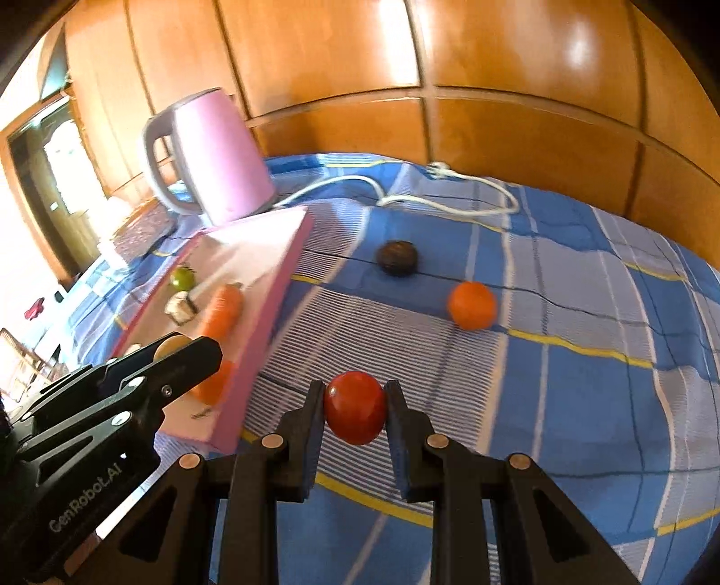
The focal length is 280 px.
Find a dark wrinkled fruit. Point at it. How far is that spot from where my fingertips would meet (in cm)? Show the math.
Where the fingertips would meet: pixel (356, 390), depth ~ 12.9 cm
Dark wrinkled fruit: pixel (396, 257), depth ~ 25.3 cm
Ahead = object depth - fingertip depth = 25.3 - 12.9 = 12.4 cm
Right of the fingertips ~ 3.8 cm
Down from the fingertips ~ -9.0 cm
Total distance = sqrt(ahead**2 + right**2 + down**2) = sqrt(12.4**2 + 3.8**2 + (-9.0)**2) = 15.8 cm
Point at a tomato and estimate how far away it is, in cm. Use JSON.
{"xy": [356, 409], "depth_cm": 9.9}
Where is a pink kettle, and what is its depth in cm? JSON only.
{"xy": [223, 173], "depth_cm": 34.1}
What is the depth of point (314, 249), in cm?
31.2
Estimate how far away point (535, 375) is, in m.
0.166
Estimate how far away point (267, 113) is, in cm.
44.5
